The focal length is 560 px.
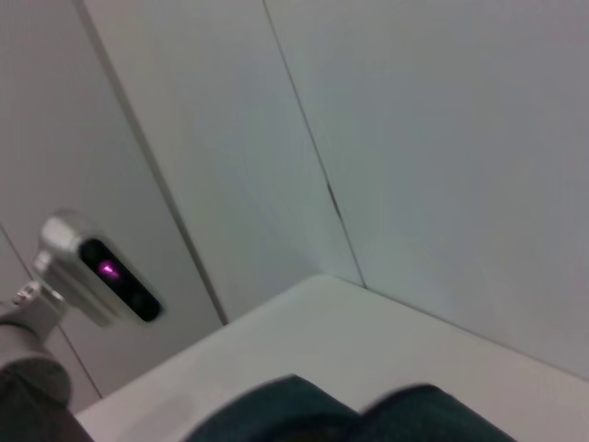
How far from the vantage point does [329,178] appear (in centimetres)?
62.0

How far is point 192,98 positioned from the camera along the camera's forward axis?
32.65 inches

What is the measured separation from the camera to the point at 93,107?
1.207 metres

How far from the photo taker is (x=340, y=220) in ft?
2.125

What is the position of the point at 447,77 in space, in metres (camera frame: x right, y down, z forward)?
(0.109, -0.108, 0.416)

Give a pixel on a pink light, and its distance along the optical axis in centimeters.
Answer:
[109, 269], 38.2 centimeters

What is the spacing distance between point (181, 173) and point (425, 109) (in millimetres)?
726

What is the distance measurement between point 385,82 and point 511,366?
0.273 metres

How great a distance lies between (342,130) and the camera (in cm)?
55.3

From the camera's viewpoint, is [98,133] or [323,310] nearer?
[323,310]

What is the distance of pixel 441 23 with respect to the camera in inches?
15.61

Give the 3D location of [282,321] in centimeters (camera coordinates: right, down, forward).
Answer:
(-2.4, 12.7, 71.5)

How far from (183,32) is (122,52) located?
0.342 meters

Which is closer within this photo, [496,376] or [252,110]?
[496,376]

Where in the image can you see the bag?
[368,419]

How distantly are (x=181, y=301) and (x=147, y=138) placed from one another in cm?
42.9

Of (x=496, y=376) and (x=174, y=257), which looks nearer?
(x=496, y=376)

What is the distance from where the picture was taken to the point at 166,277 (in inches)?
53.49

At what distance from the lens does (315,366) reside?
0.607 metres
